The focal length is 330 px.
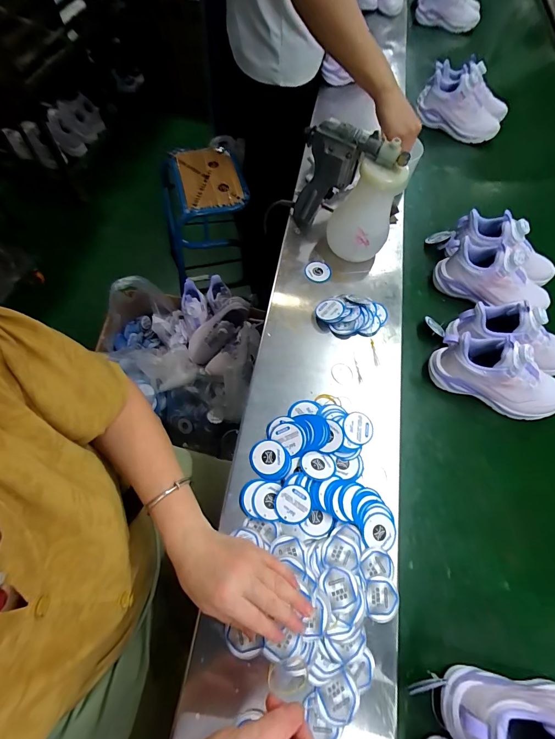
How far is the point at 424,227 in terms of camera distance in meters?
0.718

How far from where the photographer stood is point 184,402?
34.96 inches

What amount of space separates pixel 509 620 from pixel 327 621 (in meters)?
0.254

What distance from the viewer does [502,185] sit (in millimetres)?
876

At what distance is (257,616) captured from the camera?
0.327 meters

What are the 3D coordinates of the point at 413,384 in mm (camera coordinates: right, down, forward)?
(230, 26, 560)

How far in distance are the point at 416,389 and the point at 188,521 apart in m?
0.407

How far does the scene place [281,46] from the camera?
2.282 feet

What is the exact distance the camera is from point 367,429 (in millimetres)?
483

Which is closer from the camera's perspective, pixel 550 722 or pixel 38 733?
pixel 38 733

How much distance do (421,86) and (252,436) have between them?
96.7 centimetres

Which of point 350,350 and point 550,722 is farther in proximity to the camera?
point 350,350

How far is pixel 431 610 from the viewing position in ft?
1.403

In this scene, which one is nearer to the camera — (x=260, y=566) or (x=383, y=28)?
(x=260, y=566)

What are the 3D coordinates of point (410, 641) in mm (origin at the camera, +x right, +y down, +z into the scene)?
(164, 336, 409)

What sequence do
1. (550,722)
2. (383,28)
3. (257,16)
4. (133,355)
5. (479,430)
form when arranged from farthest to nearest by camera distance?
(383,28) → (133,355) → (257,16) → (479,430) → (550,722)

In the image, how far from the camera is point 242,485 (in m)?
0.445

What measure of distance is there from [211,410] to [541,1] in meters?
1.844

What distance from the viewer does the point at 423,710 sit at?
1.293ft

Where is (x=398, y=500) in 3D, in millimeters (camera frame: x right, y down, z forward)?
(172, 187, 472)

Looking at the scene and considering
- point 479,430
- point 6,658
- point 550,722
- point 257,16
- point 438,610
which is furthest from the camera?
point 257,16

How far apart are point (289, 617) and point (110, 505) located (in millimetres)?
215

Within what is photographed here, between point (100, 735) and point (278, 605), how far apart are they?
0.298 meters
